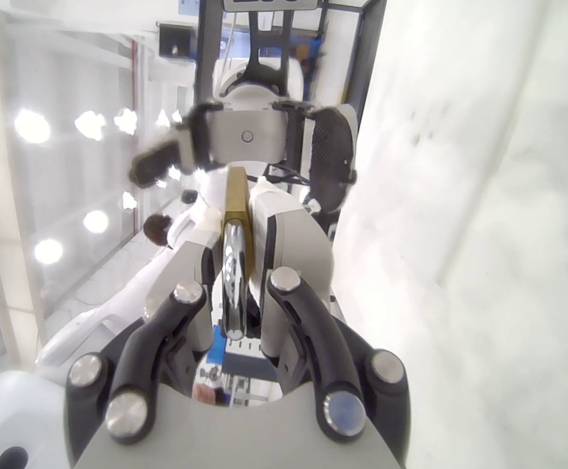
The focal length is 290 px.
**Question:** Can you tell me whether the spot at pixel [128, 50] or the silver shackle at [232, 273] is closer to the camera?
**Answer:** silver shackle at [232, 273]

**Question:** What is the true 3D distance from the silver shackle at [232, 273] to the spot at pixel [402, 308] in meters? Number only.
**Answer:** 0.26

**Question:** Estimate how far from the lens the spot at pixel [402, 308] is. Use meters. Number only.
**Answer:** 0.31

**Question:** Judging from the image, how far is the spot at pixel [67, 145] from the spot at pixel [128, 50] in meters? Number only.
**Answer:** 2.15

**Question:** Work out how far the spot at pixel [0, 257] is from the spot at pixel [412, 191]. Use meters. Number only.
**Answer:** 4.26

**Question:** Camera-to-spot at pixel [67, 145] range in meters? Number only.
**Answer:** 3.54

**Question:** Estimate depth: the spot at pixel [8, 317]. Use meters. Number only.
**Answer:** 2.99

